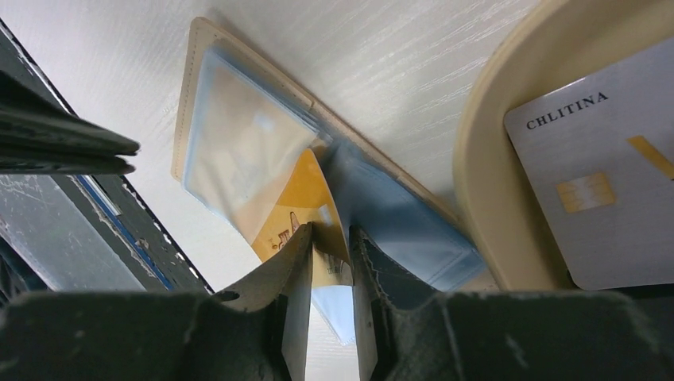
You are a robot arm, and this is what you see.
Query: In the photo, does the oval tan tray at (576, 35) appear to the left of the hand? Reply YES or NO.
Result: NO.
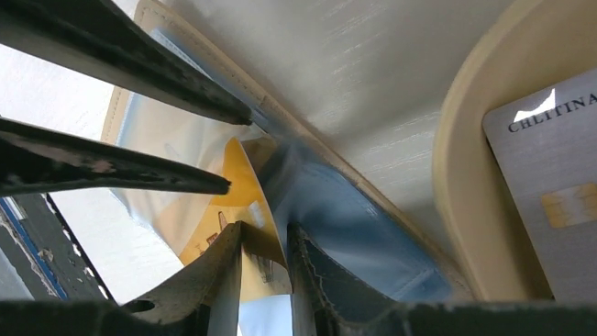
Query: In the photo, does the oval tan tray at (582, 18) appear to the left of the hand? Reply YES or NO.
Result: NO.
